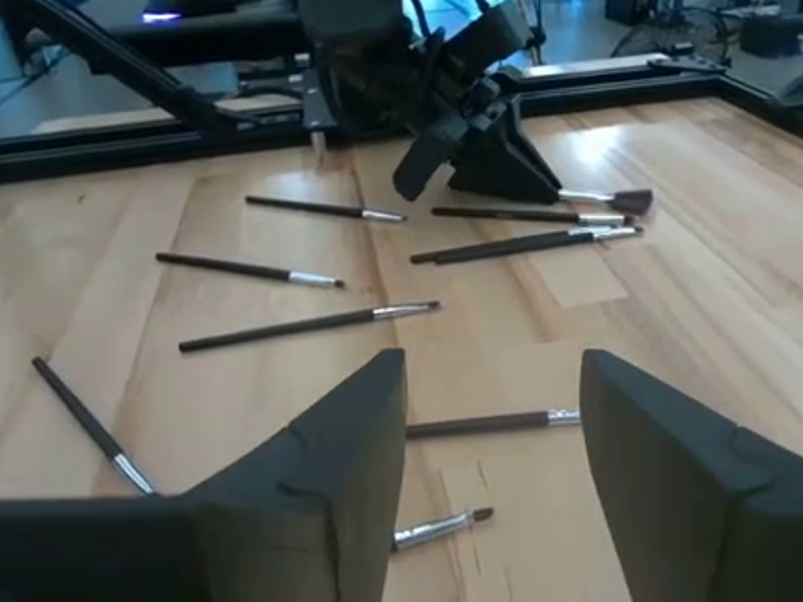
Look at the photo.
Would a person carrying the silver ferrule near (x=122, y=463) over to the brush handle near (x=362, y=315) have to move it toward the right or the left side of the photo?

Right

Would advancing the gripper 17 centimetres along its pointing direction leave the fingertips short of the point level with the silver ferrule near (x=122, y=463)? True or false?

False

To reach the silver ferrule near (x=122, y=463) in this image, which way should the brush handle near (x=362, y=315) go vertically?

Down

